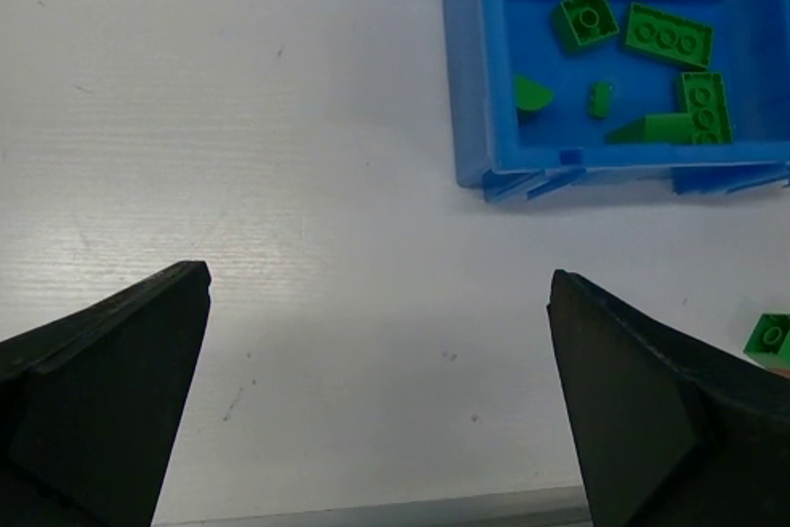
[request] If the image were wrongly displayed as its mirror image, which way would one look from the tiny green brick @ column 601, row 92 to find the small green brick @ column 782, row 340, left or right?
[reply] left
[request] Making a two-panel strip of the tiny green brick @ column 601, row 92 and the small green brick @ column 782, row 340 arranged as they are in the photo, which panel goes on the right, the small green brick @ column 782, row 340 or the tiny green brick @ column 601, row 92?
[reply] the small green brick
